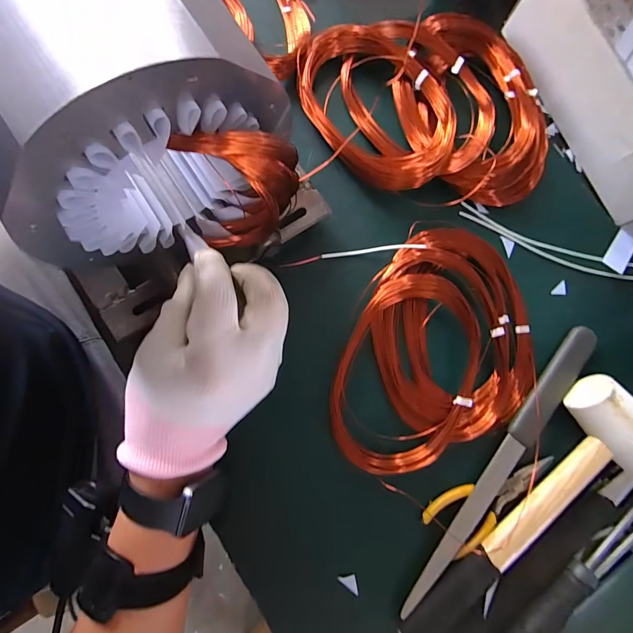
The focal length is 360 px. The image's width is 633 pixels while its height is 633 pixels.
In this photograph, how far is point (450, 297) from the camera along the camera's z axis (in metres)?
0.314

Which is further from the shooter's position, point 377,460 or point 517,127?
point 517,127

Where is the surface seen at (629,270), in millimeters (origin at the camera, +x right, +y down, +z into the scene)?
(299, -45, 352)

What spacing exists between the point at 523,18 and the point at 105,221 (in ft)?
1.413

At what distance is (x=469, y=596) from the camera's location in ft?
0.912

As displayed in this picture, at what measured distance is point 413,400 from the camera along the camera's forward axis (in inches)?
12.10

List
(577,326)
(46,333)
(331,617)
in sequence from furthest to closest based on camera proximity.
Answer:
(46,333)
(577,326)
(331,617)

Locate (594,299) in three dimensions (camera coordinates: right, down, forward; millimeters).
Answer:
(262, -17, 346)

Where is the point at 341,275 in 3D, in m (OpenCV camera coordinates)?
(0.022, -0.038, 0.333)

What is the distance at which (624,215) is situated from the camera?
353 millimetres

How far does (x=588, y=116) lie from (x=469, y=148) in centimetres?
12.3

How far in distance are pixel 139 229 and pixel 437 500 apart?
29.9cm

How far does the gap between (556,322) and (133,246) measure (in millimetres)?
359

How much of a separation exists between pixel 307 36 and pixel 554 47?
0.234m

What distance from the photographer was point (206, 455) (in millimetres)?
234

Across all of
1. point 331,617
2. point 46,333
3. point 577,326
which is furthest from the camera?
point 46,333

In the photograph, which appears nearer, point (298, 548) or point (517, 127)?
point (298, 548)

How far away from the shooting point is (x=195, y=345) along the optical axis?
194mm

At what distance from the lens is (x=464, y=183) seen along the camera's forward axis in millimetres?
337

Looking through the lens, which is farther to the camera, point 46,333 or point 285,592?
point 46,333

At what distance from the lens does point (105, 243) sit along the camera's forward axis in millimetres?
199

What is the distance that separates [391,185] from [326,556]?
1.043 ft

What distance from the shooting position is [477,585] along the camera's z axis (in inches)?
10.98
